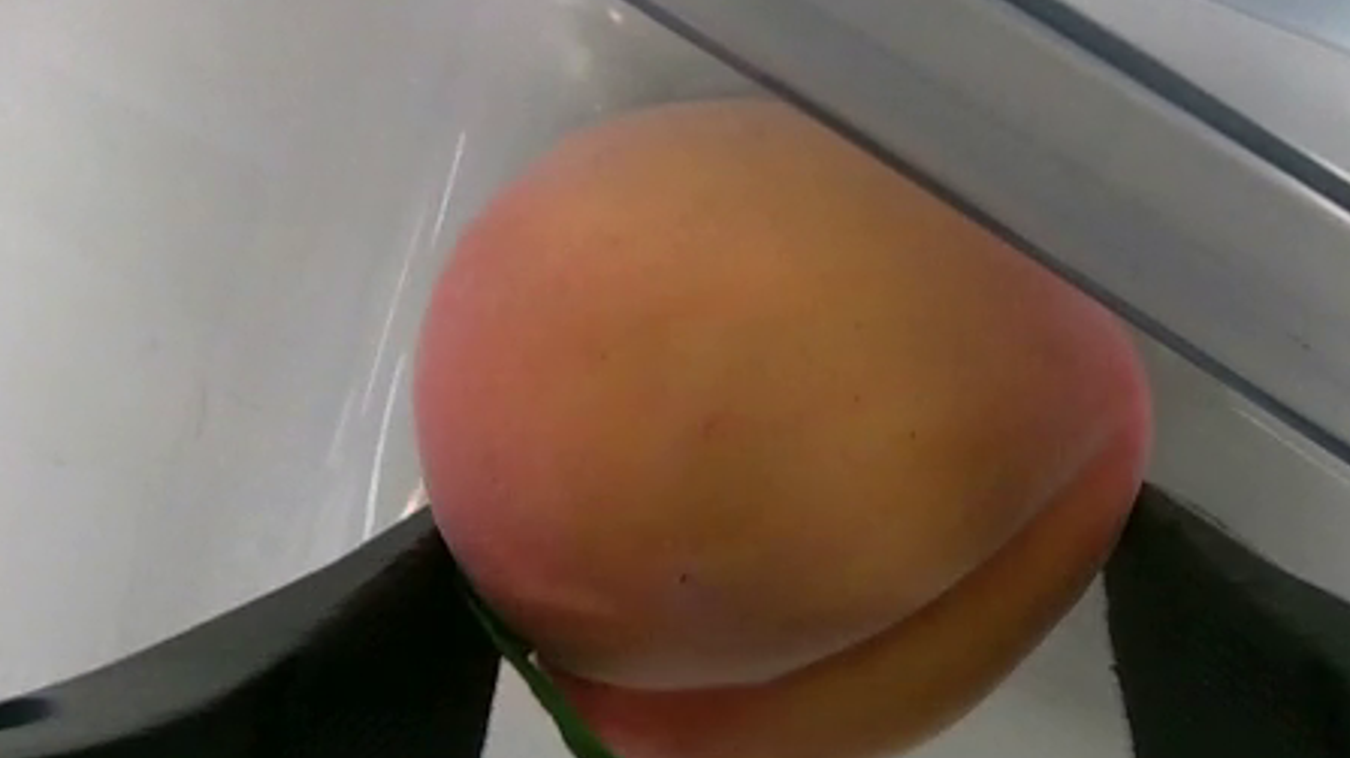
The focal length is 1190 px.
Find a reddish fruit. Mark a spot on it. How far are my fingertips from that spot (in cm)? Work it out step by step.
Where the fingertips would meet: at (798, 558), depth ≈ 14.9 cm
Reddish fruit: at (768, 451), depth ≈ 10.9 cm
Ahead = object depth - fingertip depth = 10.9 - 14.9 = -4.0 cm
Right of the fingertips ≈ -0.2 cm
Down from the fingertips ≈ -1.4 cm
Distance = sqrt(ahead^2 + right^2 + down^2) = sqrt((-4.0)^2 + (-0.2)^2 + (-1.4)^2) = 4.2 cm
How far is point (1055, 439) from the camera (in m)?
0.13
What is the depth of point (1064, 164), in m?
0.15
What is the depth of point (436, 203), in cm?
18.6
